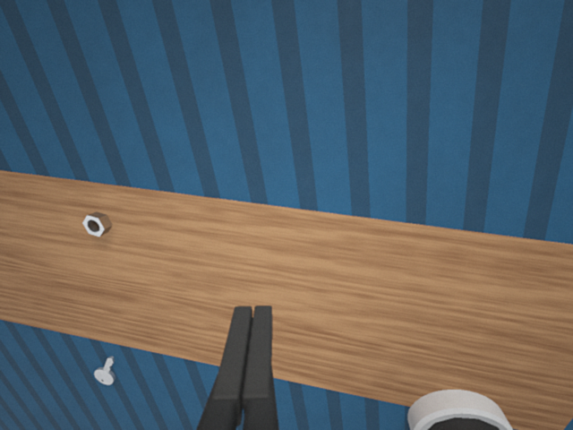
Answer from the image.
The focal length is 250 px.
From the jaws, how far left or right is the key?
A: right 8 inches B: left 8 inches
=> B
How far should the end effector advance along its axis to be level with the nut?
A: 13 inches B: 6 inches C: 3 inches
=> B
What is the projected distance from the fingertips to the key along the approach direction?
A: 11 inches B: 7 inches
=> B
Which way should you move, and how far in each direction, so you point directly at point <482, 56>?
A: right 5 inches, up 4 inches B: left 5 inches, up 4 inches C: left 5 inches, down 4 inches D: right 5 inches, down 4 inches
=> A
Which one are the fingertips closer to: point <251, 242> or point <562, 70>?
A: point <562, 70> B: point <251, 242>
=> B
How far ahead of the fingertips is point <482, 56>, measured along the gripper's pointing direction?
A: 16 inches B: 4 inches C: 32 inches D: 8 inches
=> B
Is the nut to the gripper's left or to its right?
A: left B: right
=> A
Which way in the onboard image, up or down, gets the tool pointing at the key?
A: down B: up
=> A
